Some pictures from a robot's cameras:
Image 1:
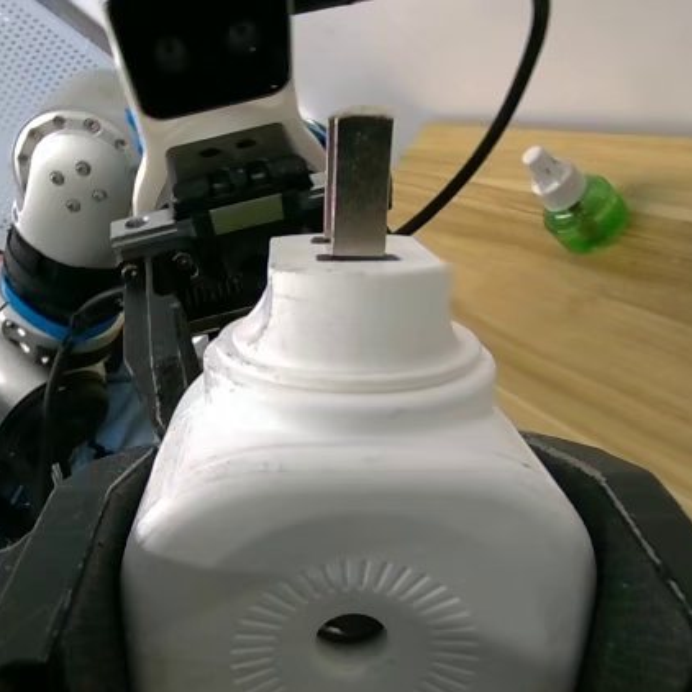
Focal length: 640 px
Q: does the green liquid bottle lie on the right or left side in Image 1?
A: right
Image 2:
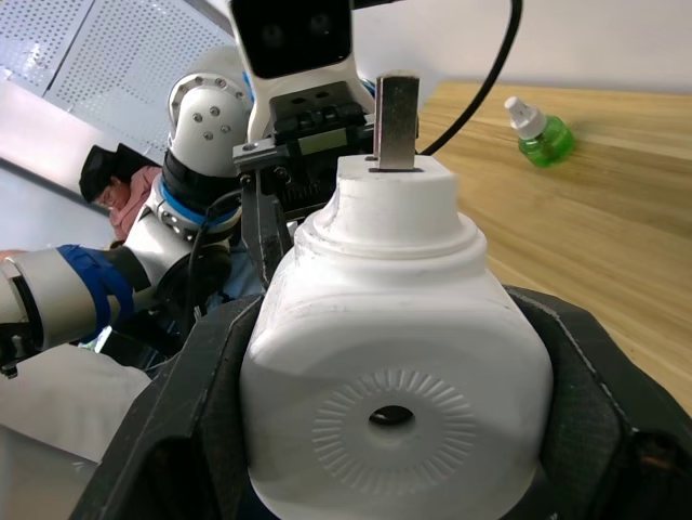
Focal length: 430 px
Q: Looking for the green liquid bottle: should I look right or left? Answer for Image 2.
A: right
